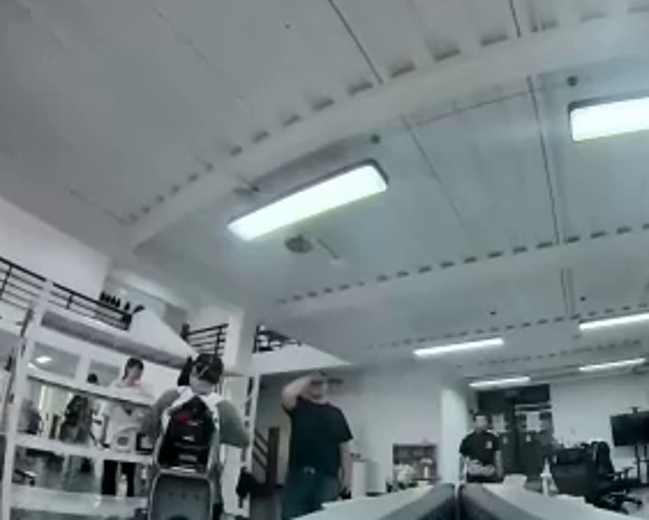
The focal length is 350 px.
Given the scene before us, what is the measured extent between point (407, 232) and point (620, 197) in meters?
1.739

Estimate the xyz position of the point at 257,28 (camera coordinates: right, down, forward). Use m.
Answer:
(-0.381, -1.107, 1.660)

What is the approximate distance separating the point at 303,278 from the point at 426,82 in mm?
2600

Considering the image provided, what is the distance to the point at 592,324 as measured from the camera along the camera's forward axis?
319.3cm

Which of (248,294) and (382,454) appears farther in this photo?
(382,454)

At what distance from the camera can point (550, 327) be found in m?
4.135

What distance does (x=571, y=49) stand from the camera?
3.951 feet

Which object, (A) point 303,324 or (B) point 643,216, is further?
(A) point 303,324

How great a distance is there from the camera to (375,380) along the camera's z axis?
6.000 m

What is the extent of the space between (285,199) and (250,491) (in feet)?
8.148

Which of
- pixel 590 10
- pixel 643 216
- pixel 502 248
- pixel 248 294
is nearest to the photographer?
pixel 590 10

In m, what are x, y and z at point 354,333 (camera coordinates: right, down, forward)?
(0.415, 1.092, 5.191)

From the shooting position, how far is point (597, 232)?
237.1 cm

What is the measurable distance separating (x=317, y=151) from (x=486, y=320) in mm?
3302

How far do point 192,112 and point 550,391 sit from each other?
6.392 meters

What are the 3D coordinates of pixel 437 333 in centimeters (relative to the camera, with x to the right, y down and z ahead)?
(161.2, 107.6, 485.5)

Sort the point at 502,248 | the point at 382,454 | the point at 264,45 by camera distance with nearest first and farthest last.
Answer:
the point at 264,45 < the point at 502,248 < the point at 382,454

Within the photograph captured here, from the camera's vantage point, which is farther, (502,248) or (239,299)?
(239,299)

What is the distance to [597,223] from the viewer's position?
89.57 inches

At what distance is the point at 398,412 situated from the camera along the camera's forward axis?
5564 millimetres

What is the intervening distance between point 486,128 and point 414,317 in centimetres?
306.5

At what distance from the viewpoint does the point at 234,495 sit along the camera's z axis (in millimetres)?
2904

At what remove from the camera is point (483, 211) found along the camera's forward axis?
2489 millimetres
